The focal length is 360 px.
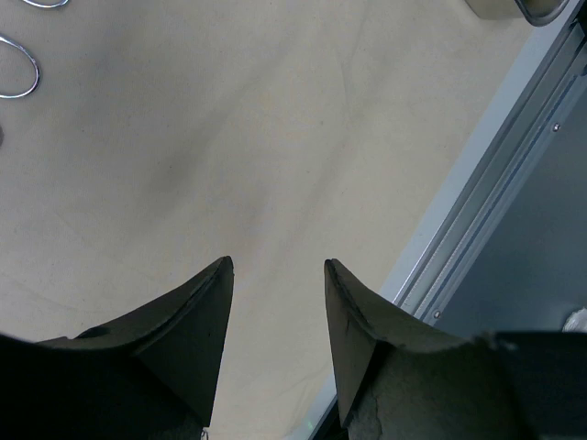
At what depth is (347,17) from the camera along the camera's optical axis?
0.232 m

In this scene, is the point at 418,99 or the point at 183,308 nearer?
the point at 183,308

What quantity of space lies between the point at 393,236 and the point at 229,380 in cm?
19.3

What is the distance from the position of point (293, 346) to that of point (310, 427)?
0.131 metres

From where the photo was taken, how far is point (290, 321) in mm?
312

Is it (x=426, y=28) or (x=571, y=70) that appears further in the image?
(x=571, y=70)

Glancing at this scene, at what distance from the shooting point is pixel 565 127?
0.393 metres

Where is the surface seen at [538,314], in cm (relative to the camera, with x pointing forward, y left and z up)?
(55.1, -38.2, -14.0)

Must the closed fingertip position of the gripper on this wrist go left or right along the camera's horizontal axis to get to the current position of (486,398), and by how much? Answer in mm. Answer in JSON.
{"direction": "right", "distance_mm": 23}

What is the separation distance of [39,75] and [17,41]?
0.015 meters

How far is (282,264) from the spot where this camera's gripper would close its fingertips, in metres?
0.137

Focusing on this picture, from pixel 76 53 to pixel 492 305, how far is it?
1.684ft

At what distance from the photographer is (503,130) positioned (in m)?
0.349

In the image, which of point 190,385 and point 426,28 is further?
point 426,28

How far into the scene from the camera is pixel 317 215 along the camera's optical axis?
0.283 m

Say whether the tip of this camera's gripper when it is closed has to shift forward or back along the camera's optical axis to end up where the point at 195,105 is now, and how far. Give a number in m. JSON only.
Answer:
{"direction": "forward", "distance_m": 0.062}

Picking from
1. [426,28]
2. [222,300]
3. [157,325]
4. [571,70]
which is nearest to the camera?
[157,325]

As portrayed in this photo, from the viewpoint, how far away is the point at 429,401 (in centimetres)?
4.6

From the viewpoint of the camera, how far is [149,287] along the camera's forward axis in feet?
0.794

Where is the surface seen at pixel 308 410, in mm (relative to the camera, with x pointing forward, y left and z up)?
(374, -18, -194)

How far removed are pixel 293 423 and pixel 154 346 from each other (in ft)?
1.166

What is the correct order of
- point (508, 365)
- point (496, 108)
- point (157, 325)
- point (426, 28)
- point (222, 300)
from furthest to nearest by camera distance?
point (496, 108), point (426, 28), point (222, 300), point (157, 325), point (508, 365)

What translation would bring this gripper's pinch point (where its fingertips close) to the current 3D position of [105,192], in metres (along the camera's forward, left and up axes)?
(0.059, 0.103, 0.036)

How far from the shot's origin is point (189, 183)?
228mm

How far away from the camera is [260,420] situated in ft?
1.131

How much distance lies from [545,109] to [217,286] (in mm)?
402

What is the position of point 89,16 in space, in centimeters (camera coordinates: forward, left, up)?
(17.5, 9.9, 10.2)
